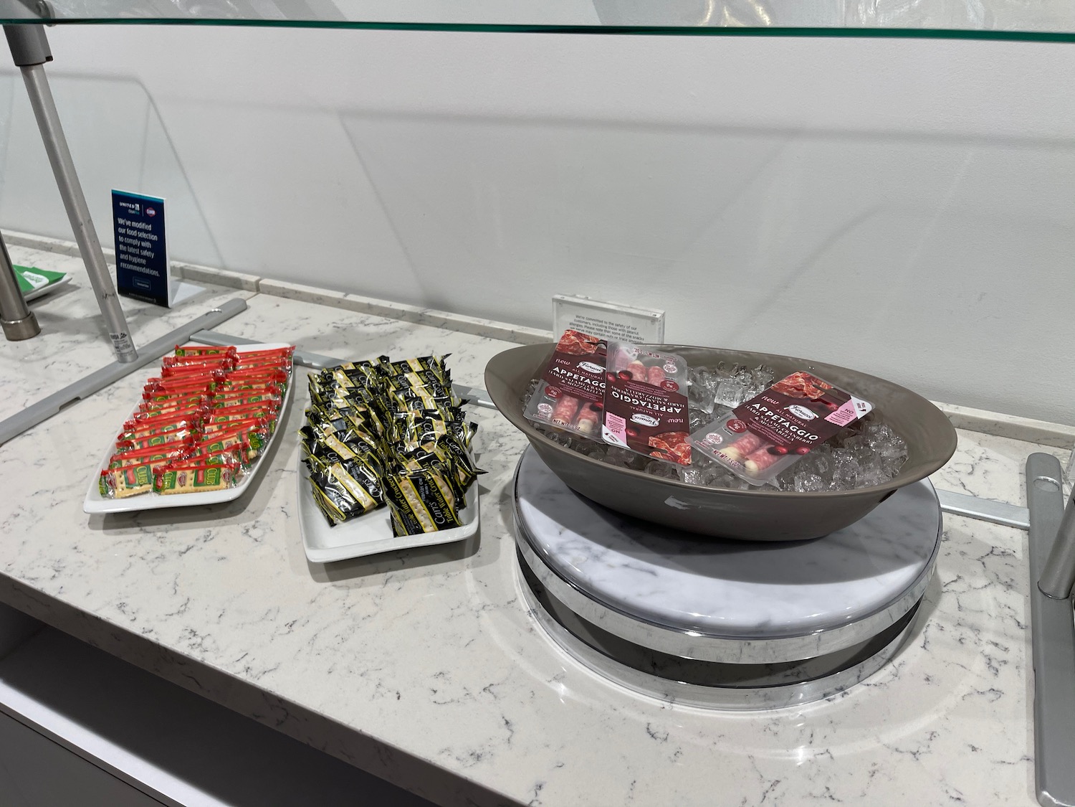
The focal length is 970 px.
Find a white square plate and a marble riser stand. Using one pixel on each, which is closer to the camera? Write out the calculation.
White square plate: at (185, 497), depth ~ 102.8 cm
Marble riser stand: at (724, 597), depth ~ 80.8 cm
Depths: 80.8 < 102.8
Closer: marble riser stand
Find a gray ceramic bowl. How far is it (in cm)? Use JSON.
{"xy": [717, 501], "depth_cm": 78.4}
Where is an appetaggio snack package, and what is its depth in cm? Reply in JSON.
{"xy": [778, 427], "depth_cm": 85.7}
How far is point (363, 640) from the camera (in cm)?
89.2
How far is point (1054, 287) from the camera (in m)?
1.024
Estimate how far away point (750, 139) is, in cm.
109.4
